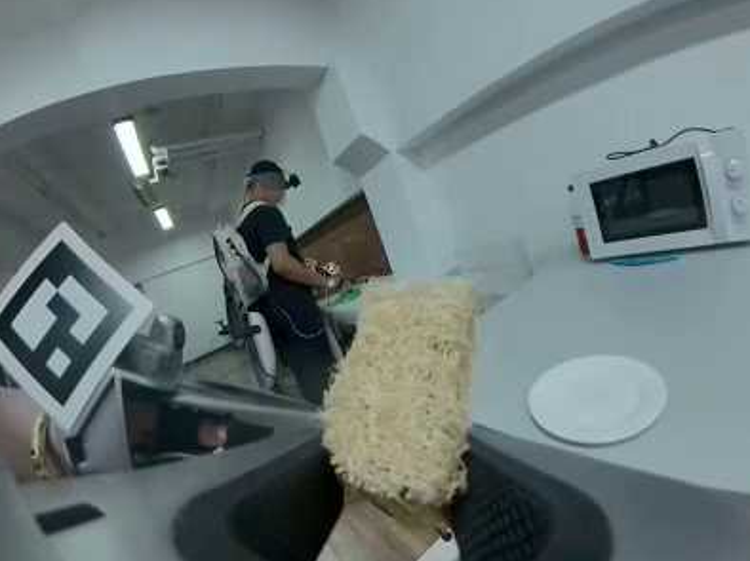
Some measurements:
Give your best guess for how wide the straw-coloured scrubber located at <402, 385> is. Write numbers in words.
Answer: five centimetres
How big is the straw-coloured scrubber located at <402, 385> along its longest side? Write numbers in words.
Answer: eight centimetres
